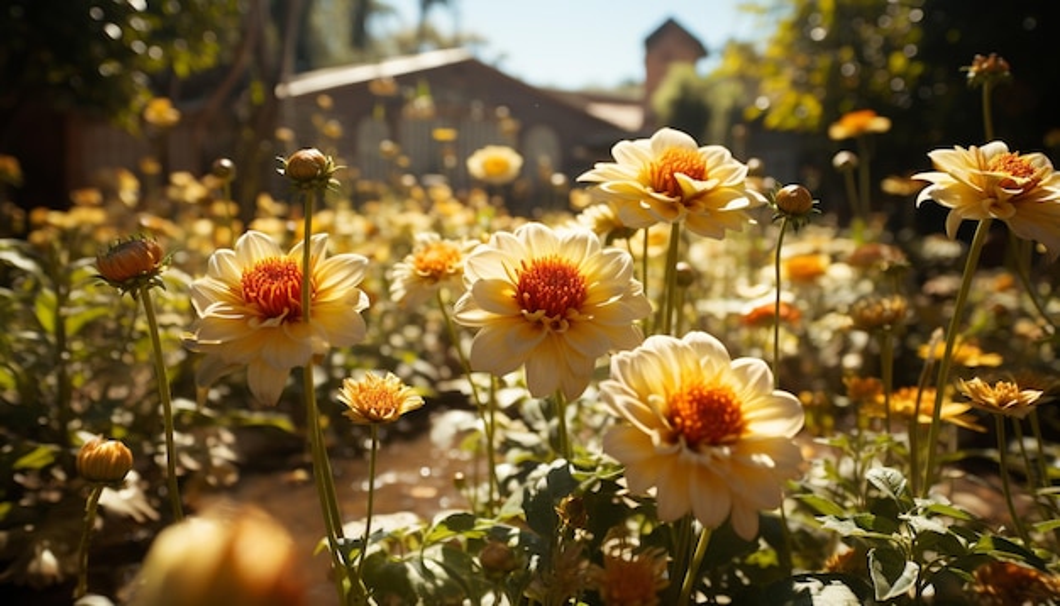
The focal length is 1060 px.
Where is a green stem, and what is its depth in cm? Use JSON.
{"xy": [950, 347], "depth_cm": 59.6}
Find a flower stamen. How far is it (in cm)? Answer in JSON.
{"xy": [551, 291], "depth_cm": 54.4}
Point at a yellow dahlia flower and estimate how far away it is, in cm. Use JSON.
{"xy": [701, 430], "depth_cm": 47.9}
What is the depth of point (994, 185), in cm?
57.7
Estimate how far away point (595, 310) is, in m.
0.548
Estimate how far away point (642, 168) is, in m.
0.610
